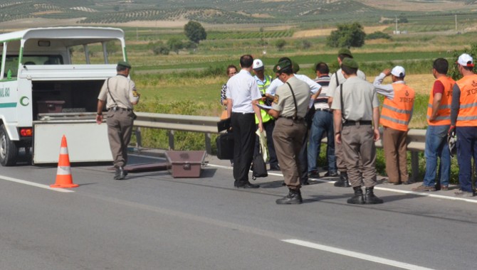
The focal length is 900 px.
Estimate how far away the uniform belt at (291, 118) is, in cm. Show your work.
Opposite edges: (279, 117), (305, 119)
Real size ≈ 33.4 cm
Size in pixels = √((305 - 279)² + (119 - 117)²) = 26 px
Depth = focal length · real size / size in pixels = 900 · 33.4 / 26 = 1156.2 cm
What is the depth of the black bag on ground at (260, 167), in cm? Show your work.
Opposite edges: (257, 152), (261, 177)
Real size ≈ 37.1 cm
Size in pixels = √((261 - 257)² + (177 - 152)²) = 25 px
Depth = focal length · real size / size in pixels = 900 · 37.1 / 25 = 1335.6 cm
